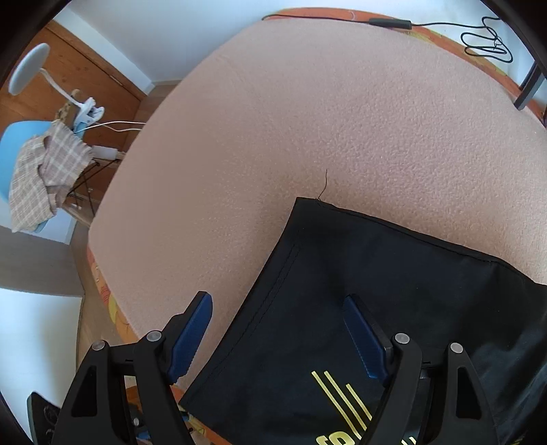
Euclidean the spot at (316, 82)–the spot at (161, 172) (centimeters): 18
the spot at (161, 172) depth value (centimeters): 19
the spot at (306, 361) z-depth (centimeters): 11
